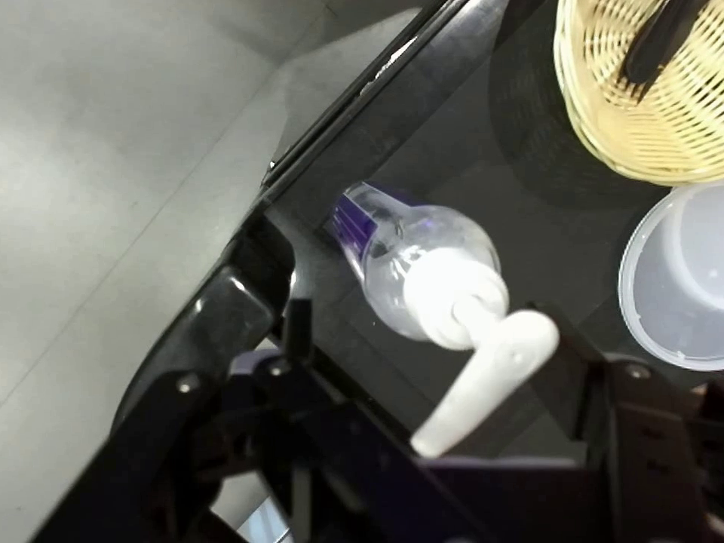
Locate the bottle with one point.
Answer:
[401, 240]

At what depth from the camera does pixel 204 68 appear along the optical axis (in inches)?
40.12

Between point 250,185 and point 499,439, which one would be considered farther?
point 250,185

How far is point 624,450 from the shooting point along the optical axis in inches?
3.65

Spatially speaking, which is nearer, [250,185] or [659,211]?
[659,211]

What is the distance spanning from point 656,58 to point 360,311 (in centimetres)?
21.1

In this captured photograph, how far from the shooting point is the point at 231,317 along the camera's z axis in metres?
0.25

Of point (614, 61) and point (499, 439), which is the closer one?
point (614, 61)

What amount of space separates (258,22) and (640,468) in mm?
1074

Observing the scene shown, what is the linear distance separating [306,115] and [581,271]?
0.81 m

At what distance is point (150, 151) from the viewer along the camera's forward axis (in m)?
1.04

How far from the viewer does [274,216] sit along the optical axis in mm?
317

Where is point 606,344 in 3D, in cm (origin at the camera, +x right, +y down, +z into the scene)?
(15.3, 4.6, 35.9)

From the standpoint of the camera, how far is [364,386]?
34.8cm

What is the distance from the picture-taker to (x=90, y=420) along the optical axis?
45.71 inches

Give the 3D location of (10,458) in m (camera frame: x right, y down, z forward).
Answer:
(-0.767, 0.410, 1.158)

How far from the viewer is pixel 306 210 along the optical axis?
1.046 ft

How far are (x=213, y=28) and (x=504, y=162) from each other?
858 millimetres
